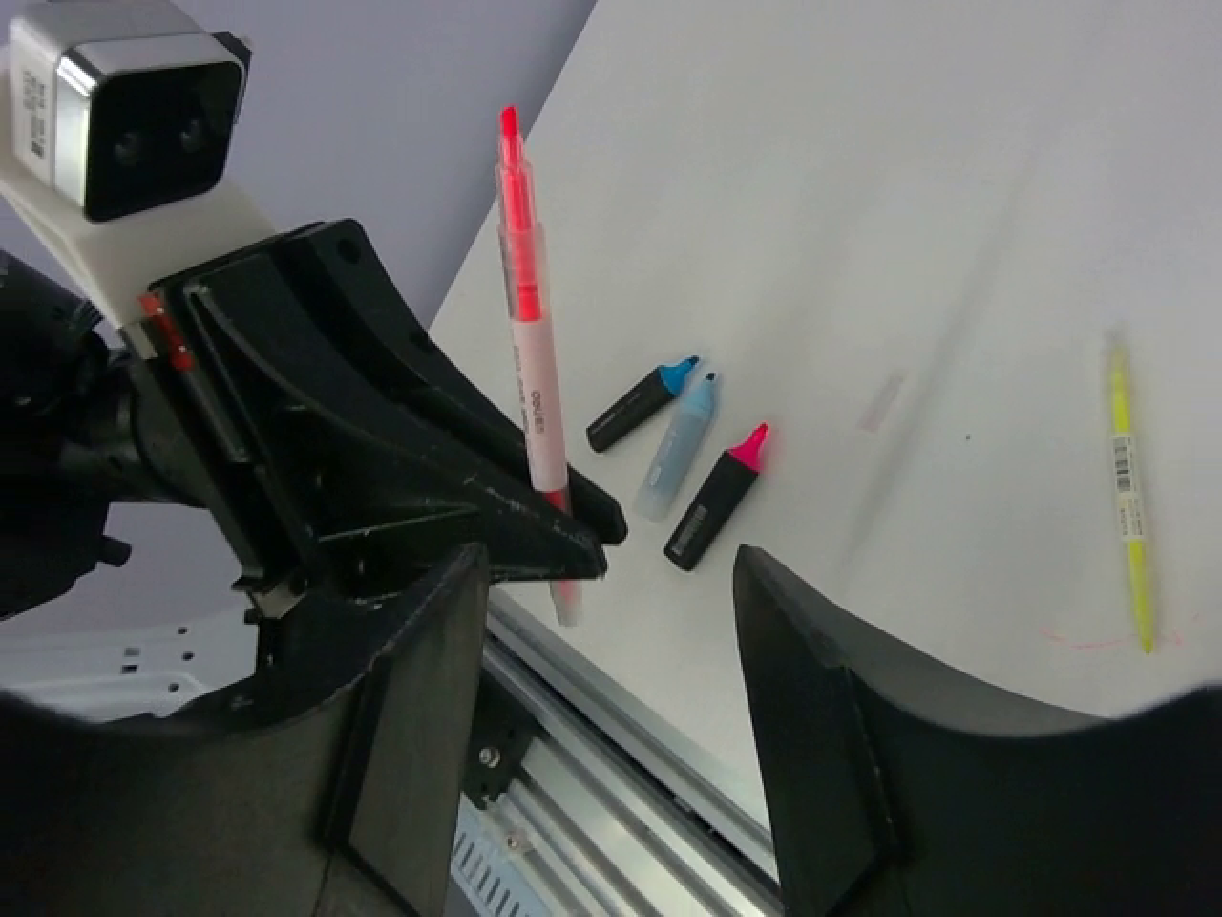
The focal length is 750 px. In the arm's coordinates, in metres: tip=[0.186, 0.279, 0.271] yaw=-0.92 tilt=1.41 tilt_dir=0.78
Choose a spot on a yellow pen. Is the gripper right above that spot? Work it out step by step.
Yellow pen: at (1131, 514)
Where the gripper would land: (1000, 722)
Gap right in the picture: about 0.072 m
Gap up in the picture: about 0.075 m
Picture right, in the arm's axes = (cos(yaw), sin(yaw)) = (cos(-0.92), sin(-0.92)) = (0.606, -0.796)
Picture up, in the arm's axes = (-sin(yaw), cos(yaw)) = (0.796, 0.606)
Move = gap right * picture right + gap up * picture up = 0.072 * (0.606, -0.796) + 0.075 * (0.796, 0.606) = (0.103, -0.012) m
Target = tip + move = (0.186, 0.279) + (0.103, -0.012) = (0.289, 0.267) m
Distance to move = sqrt(0.103^2 + (-0.012)^2) = 0.104 m
Lined up (within 0.02 m)? 0.104 >= 0.02, so no
